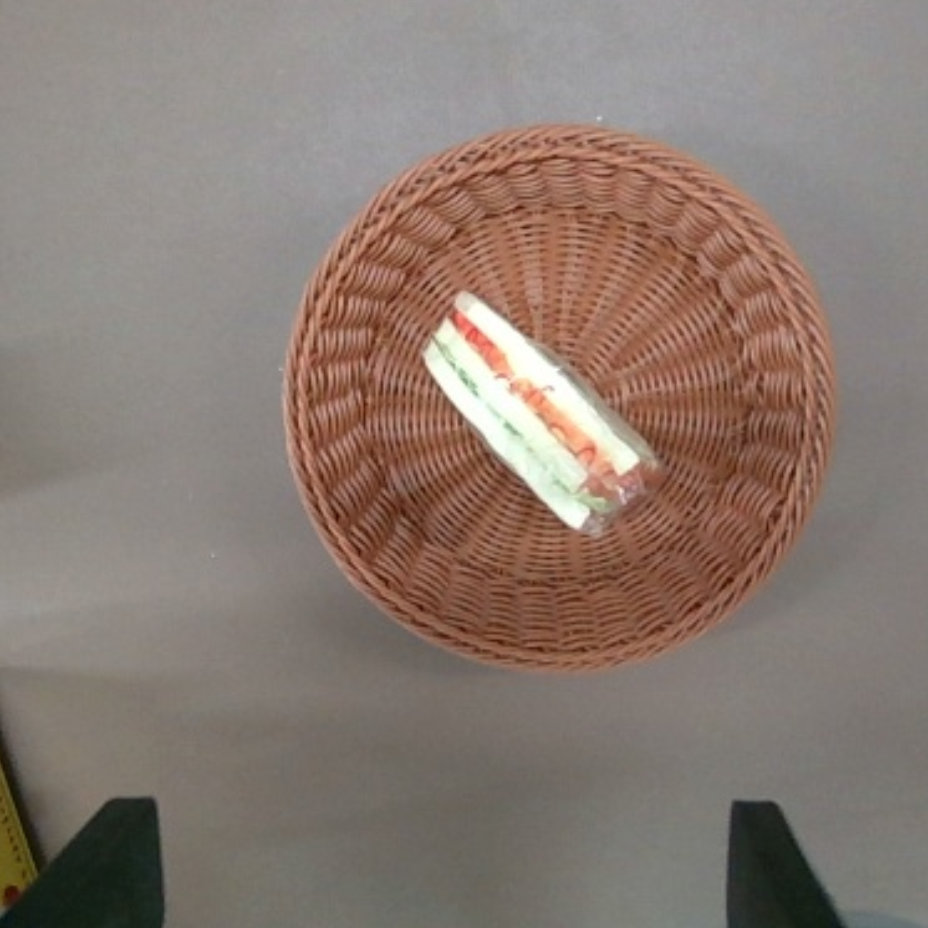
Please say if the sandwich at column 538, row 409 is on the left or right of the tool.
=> Right.
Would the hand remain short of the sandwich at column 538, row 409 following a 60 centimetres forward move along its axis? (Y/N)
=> N.
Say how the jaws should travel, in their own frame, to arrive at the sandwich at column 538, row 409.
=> 2.1 centimetres right, then 4.7 centimetres up, then 32.0 centimetres forward.
